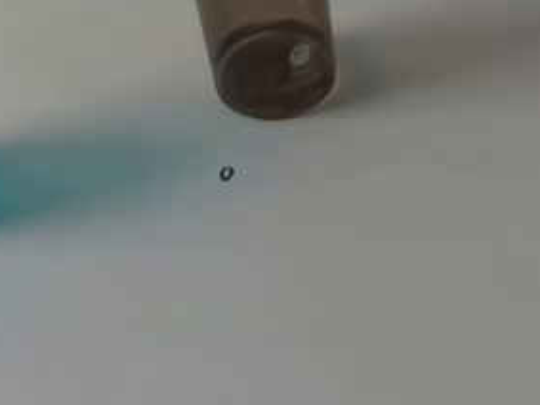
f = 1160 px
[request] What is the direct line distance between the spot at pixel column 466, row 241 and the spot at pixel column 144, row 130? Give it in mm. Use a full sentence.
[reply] Taking depth into account, the spot at pixel column 466, row 241 and the spot at pixel column 144, row 130 are 146 millimeters apart.
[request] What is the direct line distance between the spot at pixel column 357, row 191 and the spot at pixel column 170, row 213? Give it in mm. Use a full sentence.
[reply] Taking depth into account, the spot at pixel column 357, row 191 and the spot at pixel column 170, row 213 are 72 millimeters apart.
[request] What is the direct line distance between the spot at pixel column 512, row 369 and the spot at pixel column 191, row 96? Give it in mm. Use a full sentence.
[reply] Taking depth into account, the spot at pixel column 512, row 369 and the spot at pixel column 191, row 96 are 194 millimeters apart.
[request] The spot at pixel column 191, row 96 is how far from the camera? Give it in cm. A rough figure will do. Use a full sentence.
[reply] In this image, the depth of the spot at pixel column 191, row 96 is roughly 50 centimeters.
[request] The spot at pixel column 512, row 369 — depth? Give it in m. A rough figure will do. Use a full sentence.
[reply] The depth of the spot at pixel column 512, row 369 is 0.38 meters.
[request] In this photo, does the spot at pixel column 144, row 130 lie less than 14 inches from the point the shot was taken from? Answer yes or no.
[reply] no
